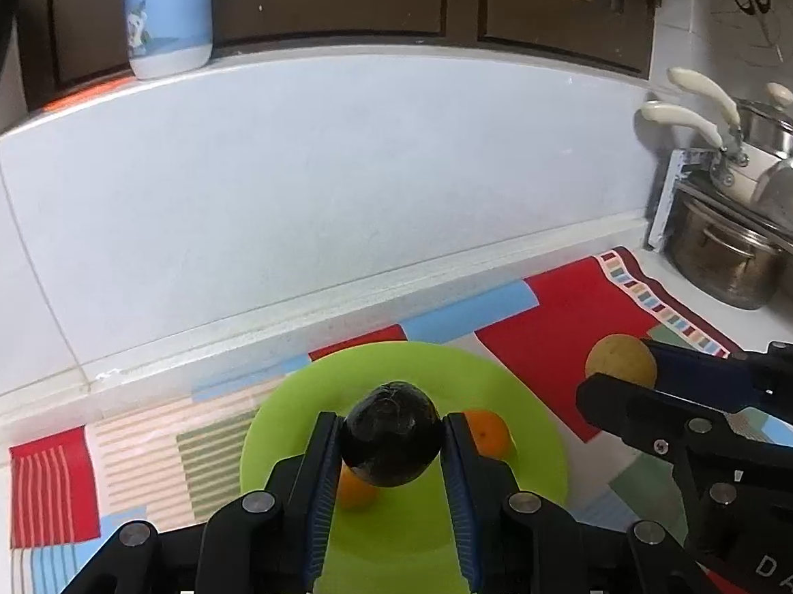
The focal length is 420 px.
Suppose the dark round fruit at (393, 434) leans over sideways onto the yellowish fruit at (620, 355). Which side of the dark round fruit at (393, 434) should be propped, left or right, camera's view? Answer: right
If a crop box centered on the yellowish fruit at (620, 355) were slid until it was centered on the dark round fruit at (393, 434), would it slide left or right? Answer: left
